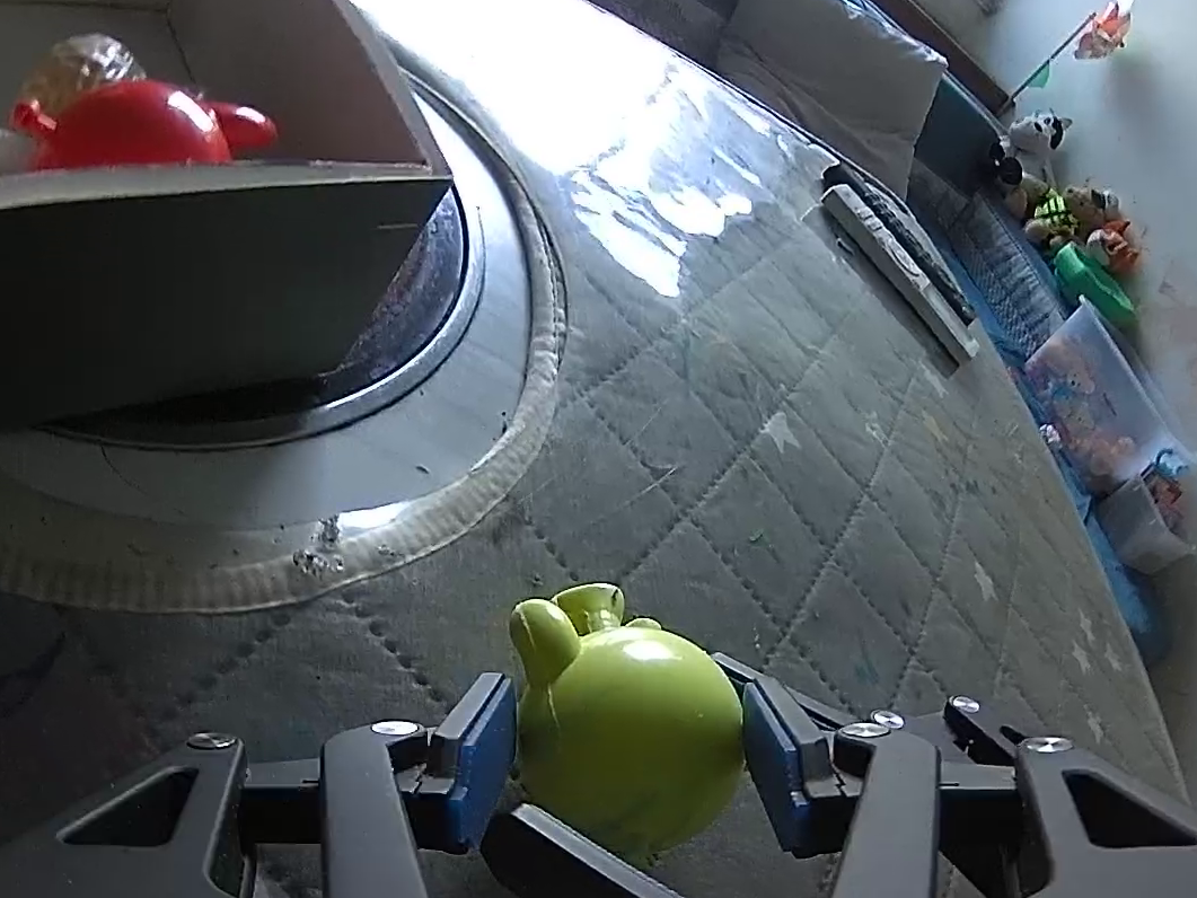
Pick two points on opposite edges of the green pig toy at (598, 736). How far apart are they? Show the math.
Physical size ≈ 4.1 cm
Edge pixels: (546, 810), (674, 632)
Apparent size = sqrt((674 - 546)^2 + (810 - 632)^2) = 219 px
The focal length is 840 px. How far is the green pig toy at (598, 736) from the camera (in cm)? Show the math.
Distance from the camera = focal length * physical size / apparent size = 840 * 4.1 / 219 = 15.7 cm
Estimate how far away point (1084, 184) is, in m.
2.127
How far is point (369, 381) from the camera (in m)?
0.227
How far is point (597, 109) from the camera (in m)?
0.425
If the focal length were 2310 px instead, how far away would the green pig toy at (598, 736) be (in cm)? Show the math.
Distance from the camera = focal length * physical size / apparent size = 2310 * 4.1 / 219 = 43.2 cm
